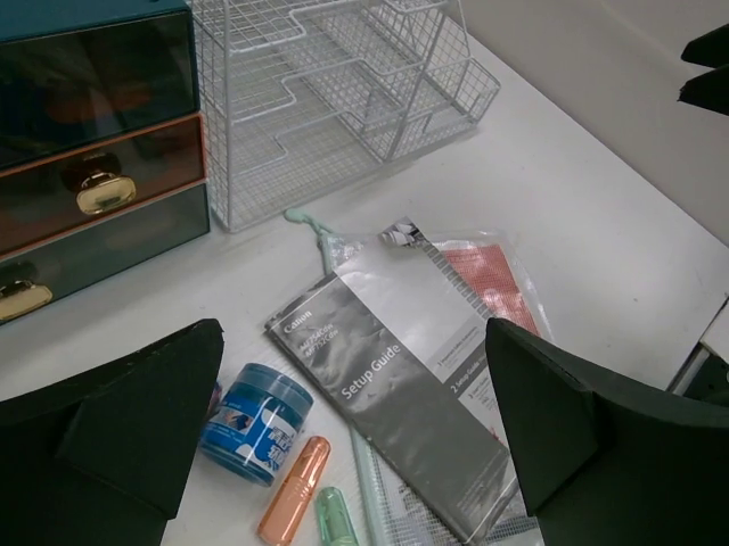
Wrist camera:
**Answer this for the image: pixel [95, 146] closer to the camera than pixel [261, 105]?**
Yes

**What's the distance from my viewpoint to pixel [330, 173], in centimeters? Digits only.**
53.7

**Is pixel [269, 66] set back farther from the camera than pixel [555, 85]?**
No

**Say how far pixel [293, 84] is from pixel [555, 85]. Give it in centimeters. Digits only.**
42.3

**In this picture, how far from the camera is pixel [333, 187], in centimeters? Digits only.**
52.7

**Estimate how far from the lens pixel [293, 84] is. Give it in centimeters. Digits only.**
60.2

